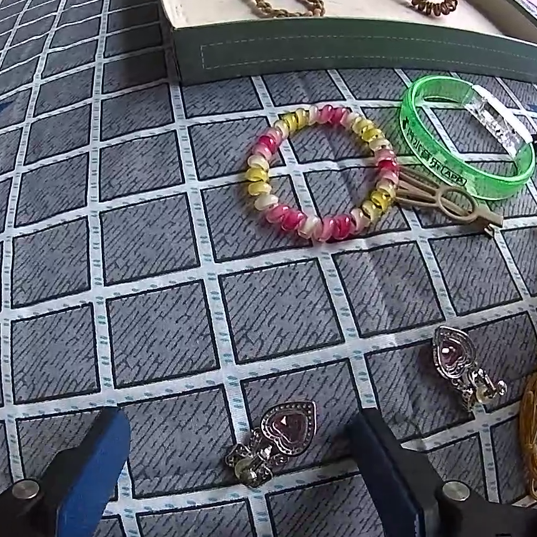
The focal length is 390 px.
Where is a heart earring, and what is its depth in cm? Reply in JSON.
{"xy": [276, 441], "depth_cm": 11.8}
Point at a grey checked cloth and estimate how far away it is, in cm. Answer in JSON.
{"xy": [135, 322], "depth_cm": 13.6}
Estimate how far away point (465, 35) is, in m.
0.153
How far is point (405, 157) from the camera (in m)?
0.158
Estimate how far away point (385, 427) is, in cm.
10.0
